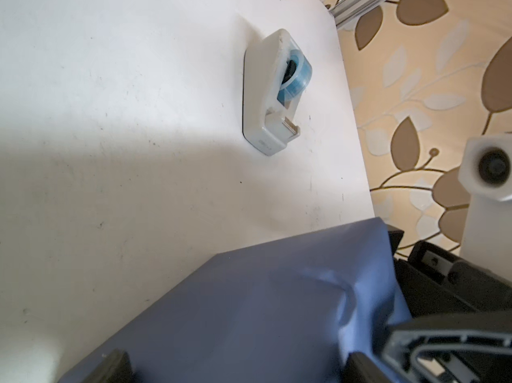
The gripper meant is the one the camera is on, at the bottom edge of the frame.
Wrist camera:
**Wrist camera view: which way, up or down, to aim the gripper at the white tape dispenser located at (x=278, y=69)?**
up

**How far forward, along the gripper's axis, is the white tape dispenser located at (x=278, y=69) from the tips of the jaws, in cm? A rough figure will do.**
about 25 cm

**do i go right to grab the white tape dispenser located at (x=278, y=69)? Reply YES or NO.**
YES

